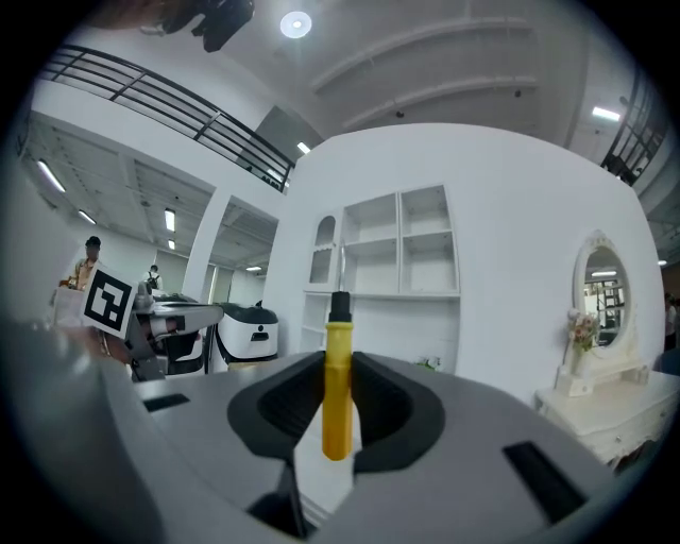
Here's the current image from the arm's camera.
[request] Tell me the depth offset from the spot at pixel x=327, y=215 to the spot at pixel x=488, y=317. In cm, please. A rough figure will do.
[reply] approx. -63 centimeters
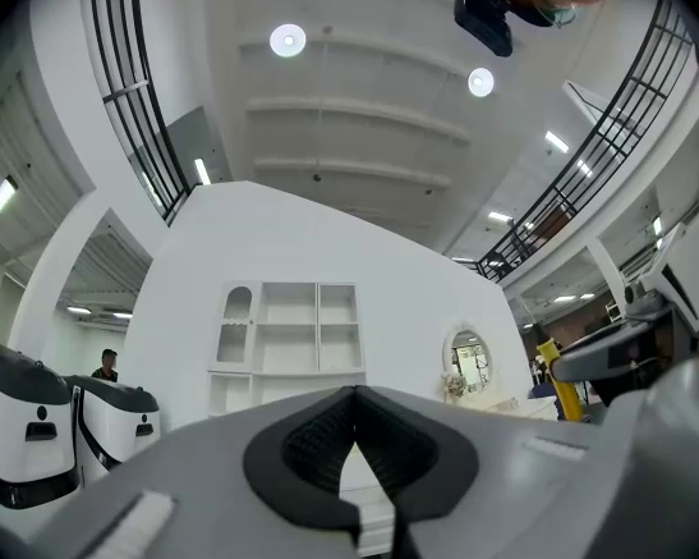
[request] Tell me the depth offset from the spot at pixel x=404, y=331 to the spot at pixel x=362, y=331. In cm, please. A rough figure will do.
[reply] approx. -33 centimeters
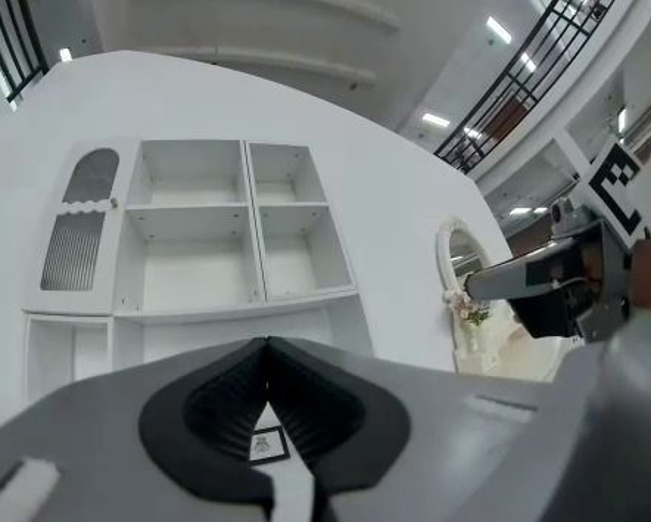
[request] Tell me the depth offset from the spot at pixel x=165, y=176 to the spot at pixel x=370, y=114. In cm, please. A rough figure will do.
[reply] approx. 450 centimeters
